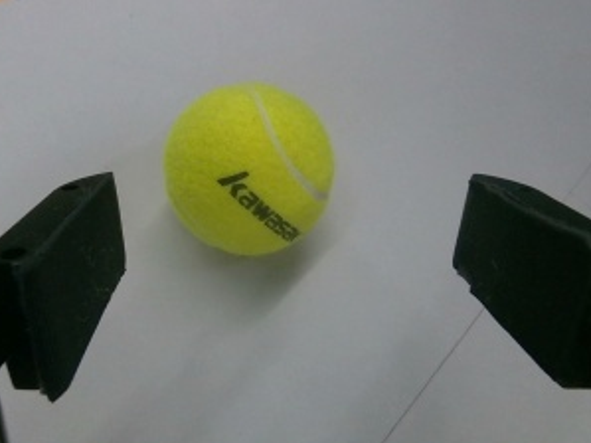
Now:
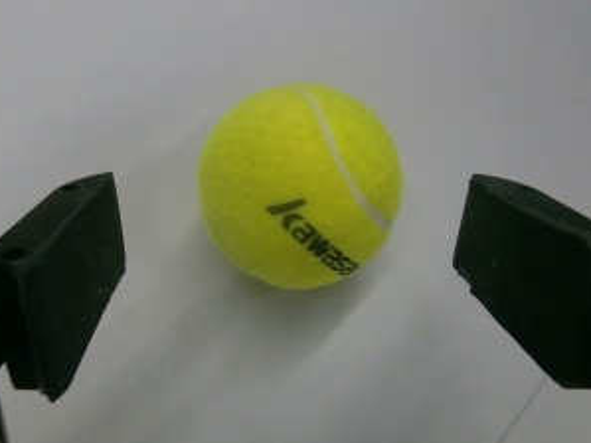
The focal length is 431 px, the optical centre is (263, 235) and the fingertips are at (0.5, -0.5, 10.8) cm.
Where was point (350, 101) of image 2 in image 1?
[286, 96]
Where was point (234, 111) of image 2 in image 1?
[191, 105]
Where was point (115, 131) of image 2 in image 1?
[95, 131]
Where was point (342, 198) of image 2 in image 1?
[278, 171]
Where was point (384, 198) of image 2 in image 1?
[315, 172]
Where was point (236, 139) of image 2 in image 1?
[192, 126]
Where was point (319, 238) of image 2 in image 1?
[261, 204]
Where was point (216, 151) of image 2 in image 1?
[177, 137]
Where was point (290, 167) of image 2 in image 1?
[236, 146]
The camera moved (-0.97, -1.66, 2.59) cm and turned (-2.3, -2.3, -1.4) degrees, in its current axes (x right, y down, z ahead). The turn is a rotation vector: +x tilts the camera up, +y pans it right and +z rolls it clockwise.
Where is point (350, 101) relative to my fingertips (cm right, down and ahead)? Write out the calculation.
Same point in image 1: (286, 96)
Lens distortion: small
With the camera's turn undone = (286, 96) rotated by (2.3, 2.3, 1.4) degrees = (308, 77)
Parallax in x = 308 - 350 = -42 px
Pixels from centre = 308 - 263 = 45 px
Depth = (focal length · move right - pixels from centre · move ahead) / parallax = (431 · (-0.97) - 45 · 2.59) / (-42) = (-418.07 - 116.55) / (-42) = -534.62 / (-42) = 12.7 cm
Right of the camera = (x - centre x) · depth / focal length = (350 - 263) · 12.7 / 431 = 2.6 cm
Down from the camera = (y - centre y) · depth / focal length = (101 - 235) · 12.7 / 431 = -3.9 cm
Offset = (right, down, depth) - fingertips = (2.6, -3.9, 12.7) - (0.5, -0.5, 10.8) = (2.1, -3.4, 1.9) cm
Between the fingers? no
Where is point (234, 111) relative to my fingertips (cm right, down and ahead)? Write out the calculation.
Same point in image 1: (191, 105)
Lens distortion: small
With the camera's turn undone = (191, 105) rotated by (2.3, 2.3, 1.4) degrees = (211, 85)
Parallax in y = 85 - 111 = -26 px
Pixels from centre = 85 - 235 = -150 px
Depth = (focal length · move down - pixels from centre · move ahead) / parallax = (431 · (-1.66) - (-150) · 2.59) / (-26) = (-715.46 - (-388.5)) / (-26) = -326.96 / (-26) = 12.6 cm
Right of the camera = (x - centre x) · depth / focal length = (234 - 263) · 12.6 / 431 = -0.8 cm
Down from the camera = (y - centre y) · depth / focal length = (111 - 235) · 12.6 / 431 = -3.6 cm
Offset = (right, down, depth) - fingertips = (-0.8, -3.6, 12.6) - (0.5, -0.5, 10.8) = (-1.3, -3.1, 1.8) cm
Between the fingers? no
